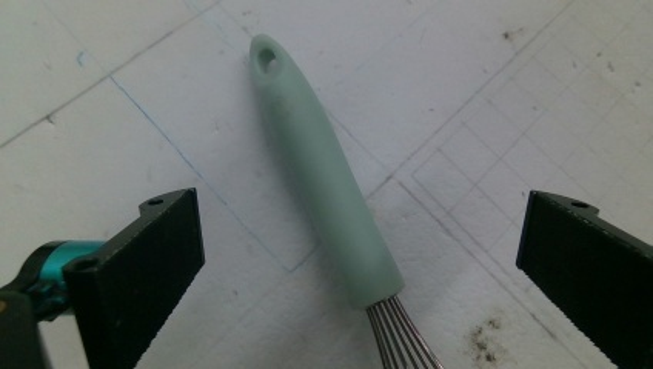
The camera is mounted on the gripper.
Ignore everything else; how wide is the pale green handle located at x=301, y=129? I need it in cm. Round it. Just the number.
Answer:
2
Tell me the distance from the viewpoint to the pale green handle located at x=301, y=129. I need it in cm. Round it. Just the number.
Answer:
14
